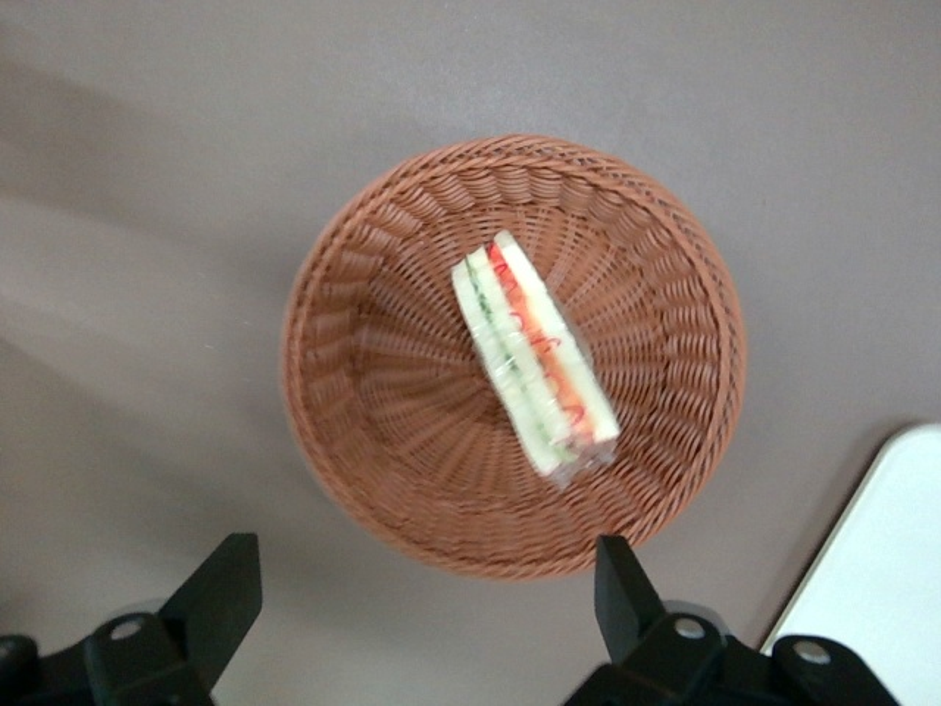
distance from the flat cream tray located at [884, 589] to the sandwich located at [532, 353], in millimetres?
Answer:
around 365 mm
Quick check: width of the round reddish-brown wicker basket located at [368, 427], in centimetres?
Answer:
around 28.7 cm
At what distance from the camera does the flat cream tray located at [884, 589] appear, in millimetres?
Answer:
around 444 mm
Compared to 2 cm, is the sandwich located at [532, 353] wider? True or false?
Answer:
true
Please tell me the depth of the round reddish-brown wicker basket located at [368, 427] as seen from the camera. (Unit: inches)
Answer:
around 16.3 in
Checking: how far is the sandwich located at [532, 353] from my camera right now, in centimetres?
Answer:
around 31.5 cm
